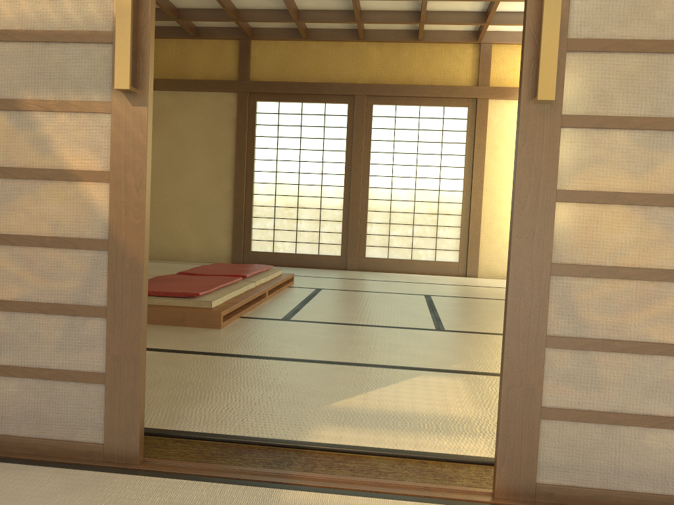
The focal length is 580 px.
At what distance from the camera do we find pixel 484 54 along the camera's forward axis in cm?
716

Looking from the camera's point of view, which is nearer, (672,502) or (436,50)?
(672,502)

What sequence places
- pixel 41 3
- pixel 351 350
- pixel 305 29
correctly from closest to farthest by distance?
pixel 41 3 → pixel 351 350 → pixel 305 29

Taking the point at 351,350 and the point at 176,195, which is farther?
the point at 176,195

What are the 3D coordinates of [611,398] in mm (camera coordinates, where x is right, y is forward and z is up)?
(676, 1439, -359)

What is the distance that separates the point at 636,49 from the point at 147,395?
6.20 feet

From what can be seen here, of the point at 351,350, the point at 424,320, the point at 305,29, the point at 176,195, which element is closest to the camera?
the point at 351,350

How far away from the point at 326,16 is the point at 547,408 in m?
6.10

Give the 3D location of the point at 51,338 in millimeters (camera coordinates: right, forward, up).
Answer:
(-776, 1583, -233)

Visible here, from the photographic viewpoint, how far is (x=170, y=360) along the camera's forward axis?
8.70 ft

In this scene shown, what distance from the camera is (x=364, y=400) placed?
220 centimetres

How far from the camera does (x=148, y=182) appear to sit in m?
1.53

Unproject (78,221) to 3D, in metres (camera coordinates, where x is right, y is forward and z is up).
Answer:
(-0.69, 1.56, 0.08)

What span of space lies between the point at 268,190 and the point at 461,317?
405 cm

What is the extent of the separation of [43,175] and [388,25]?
6.29 meters

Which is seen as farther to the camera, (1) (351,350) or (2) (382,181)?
(2) (382,181)

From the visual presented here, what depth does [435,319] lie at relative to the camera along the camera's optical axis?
4092 millimetres

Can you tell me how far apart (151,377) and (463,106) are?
590 centimetres

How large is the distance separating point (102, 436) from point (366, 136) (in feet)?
20.5

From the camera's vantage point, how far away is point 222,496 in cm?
142

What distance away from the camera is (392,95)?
729cm

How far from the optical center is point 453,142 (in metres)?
7.33

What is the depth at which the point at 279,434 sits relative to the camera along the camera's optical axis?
6.01ft
